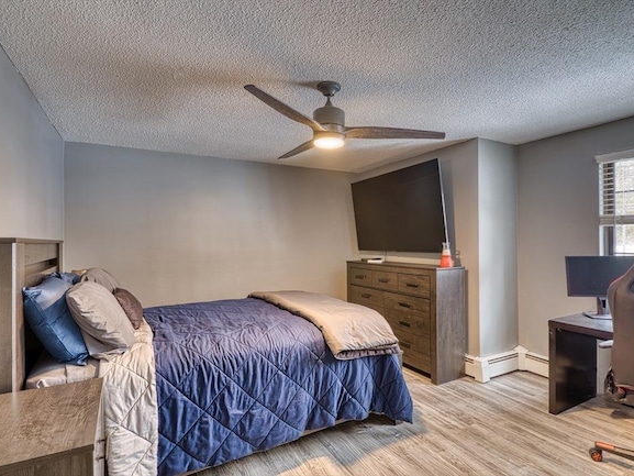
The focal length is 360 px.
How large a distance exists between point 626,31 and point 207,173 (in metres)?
3.67

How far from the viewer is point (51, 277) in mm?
2038

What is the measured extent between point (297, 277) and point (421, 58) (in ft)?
10.5

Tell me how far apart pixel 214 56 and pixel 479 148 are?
8.28 ft

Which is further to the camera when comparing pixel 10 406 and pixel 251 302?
pixel 251 302

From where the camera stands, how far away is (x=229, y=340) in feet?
7.04

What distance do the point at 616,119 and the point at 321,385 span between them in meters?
3.08

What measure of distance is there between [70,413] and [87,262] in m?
2.73

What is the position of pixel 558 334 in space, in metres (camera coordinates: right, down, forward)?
(1.85, 0.74, 2.68)

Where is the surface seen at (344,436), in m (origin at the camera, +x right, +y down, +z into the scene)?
(0.19, 1.33, 2.38)

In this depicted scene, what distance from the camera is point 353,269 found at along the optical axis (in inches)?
175

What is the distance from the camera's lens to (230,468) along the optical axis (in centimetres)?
210

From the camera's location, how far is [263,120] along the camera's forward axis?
9.37 feet

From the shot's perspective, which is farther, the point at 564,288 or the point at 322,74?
the point at 564,288

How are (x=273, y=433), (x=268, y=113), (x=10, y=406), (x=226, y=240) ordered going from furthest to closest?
(x=226, y=240), (x=268, y=113), (x=273, y=433), (x=10, y=406)

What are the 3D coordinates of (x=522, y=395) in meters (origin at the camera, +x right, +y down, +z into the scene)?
(1.73, 1.32, 2.96)

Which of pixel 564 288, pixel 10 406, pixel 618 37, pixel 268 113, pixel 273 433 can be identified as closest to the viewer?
pixel 10 406

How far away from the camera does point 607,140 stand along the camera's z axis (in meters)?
2.91

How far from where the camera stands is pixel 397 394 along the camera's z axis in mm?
2416

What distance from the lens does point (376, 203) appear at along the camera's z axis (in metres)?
4.39

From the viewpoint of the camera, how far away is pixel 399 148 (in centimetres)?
376

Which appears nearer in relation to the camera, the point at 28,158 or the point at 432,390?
the point at 28,158

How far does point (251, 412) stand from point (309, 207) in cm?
301
